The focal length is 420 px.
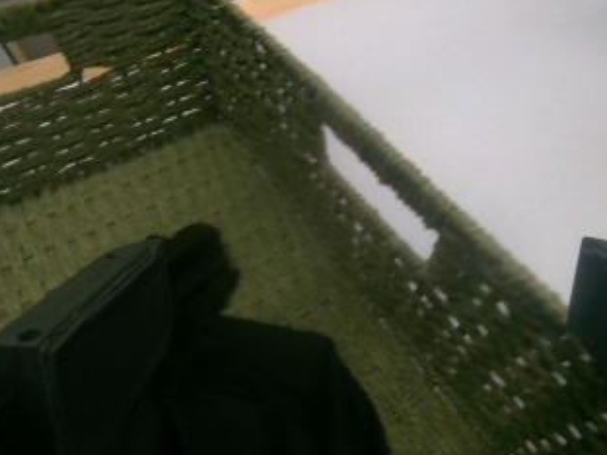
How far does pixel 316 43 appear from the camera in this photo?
0.42 m

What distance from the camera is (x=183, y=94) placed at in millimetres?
314

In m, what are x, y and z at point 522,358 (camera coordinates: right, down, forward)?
(0.078, 0.047, 0.146)

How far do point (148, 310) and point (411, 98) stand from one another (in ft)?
1.09

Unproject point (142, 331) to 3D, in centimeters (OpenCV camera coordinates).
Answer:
(-3.1, 2.0, 8.2)

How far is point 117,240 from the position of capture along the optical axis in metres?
0.27

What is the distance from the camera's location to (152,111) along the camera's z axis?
0.31m

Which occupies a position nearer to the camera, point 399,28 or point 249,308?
point 249,308

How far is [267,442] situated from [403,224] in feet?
0.51

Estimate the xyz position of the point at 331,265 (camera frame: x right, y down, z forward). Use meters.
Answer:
(0.018, 0.023, 0.259)

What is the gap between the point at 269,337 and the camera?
0.21 metres

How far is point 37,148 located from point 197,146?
102 millimetres

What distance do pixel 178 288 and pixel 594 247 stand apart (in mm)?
200

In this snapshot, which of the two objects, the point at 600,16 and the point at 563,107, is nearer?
the point at 563,107

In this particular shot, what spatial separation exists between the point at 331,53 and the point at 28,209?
0.941 feet

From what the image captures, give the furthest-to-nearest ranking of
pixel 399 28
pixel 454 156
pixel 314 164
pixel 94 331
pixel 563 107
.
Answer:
1. pixel 399 28
2. pixel 563 107
3. pixel 454 156
4. pixel 314 164
5. pixel 94 331

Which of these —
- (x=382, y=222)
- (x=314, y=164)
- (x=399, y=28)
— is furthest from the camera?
(x=399, y=28)

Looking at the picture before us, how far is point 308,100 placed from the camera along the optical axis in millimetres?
193

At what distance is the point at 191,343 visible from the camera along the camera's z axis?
214 millimetres

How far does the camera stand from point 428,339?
7.88 inches

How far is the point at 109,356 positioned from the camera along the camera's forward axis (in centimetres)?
7.1

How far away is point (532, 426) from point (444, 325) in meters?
0.05

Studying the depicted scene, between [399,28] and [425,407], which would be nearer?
[425,407]
